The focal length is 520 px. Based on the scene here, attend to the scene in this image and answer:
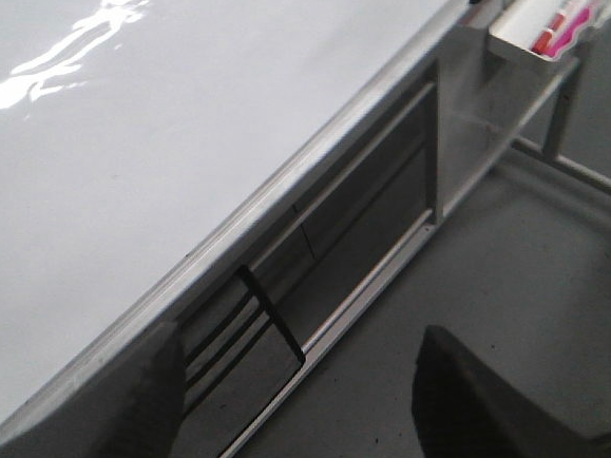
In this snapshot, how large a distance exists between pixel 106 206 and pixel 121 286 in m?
0.055

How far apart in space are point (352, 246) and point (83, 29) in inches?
40.89

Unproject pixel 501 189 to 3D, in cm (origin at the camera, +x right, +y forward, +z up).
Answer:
(48.8, 130.2, 9.9)

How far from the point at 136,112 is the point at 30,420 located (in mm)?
206

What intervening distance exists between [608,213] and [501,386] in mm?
1309

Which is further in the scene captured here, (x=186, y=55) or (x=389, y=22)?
(x=389, y=22)

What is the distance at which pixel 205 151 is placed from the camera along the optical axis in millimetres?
361

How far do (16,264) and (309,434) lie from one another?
0.889 m

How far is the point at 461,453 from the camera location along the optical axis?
8.9 cm

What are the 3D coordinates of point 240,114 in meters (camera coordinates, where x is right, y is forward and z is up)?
(-0.047, 0.369, 0.082)

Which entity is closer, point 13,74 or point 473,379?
point 473,379

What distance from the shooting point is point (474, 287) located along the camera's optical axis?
1187 mm

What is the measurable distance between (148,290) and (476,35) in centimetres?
45.2

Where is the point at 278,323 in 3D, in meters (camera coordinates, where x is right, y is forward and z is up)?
(-0.031, 0.583, -0.105)

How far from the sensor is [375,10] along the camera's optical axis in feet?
1.338

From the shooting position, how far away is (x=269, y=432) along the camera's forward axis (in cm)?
110.2

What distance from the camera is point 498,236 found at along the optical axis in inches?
48.86

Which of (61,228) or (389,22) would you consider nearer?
(61,228)

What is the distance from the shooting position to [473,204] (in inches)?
51.07

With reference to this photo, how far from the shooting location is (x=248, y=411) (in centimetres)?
65.6

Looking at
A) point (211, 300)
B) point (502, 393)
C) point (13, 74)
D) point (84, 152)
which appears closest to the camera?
point (502, 393)

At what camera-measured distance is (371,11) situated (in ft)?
1.333

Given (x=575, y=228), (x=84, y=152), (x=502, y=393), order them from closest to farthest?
1. (x=502, y=393)
2. (x=84, y=152)
3. (x=575, y=228)
